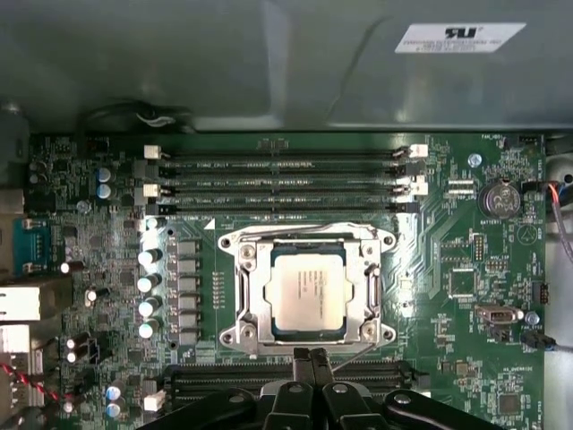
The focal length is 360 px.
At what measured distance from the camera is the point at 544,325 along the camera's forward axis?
0.693 feet

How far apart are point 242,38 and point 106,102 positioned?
0.089 metres

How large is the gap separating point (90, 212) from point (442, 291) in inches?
8.27

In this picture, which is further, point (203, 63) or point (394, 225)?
point (394, 225)

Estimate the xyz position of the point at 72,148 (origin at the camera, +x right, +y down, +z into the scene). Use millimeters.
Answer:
(-122, -41, 202)

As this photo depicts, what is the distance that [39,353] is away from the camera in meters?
0.188

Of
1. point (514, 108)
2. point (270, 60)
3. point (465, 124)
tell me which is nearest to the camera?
point (270, 60)

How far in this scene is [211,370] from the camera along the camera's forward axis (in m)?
0.204

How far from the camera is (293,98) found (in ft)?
0.504

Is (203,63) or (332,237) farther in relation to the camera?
(332,237)

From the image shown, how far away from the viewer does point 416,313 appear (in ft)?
0.684

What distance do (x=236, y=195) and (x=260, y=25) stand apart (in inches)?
4.55

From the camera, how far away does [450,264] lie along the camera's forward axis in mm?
208

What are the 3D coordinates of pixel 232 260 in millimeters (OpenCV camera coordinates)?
(-31, 23, 205)

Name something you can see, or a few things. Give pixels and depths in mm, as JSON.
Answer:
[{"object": "cpu cover", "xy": [307, 239], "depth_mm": 202}]

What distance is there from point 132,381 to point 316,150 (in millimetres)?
171

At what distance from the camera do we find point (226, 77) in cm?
13.3

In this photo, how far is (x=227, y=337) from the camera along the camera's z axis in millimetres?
207
